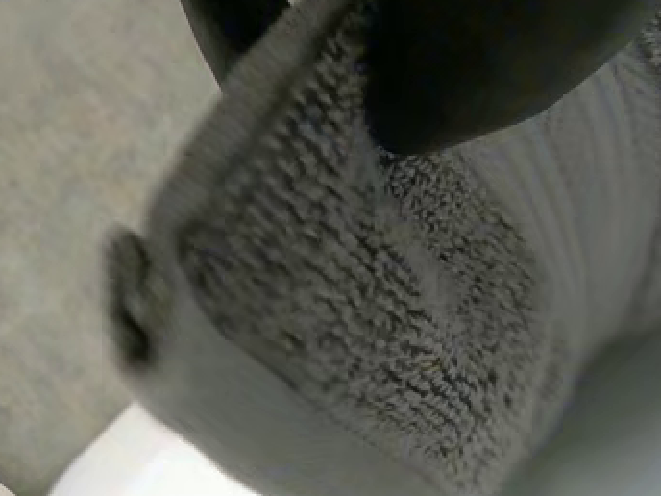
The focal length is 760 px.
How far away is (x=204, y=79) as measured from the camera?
0.687m

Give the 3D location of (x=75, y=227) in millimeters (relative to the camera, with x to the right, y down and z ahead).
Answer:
(-231, -18, 671)

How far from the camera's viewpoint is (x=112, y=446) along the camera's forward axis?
2.195 ft

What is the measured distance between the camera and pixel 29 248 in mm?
661

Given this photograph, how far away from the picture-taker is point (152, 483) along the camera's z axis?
566 millimetres

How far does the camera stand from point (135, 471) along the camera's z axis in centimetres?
59.9

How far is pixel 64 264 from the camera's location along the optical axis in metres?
0.674

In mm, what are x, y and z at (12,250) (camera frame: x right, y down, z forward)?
(-283, 3, 657)

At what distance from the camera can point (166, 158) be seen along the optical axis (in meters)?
0.688

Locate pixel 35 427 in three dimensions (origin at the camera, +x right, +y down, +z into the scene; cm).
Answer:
(-27.2, 16.5, 69.2)

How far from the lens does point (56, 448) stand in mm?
701

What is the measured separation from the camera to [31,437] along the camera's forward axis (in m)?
0.692
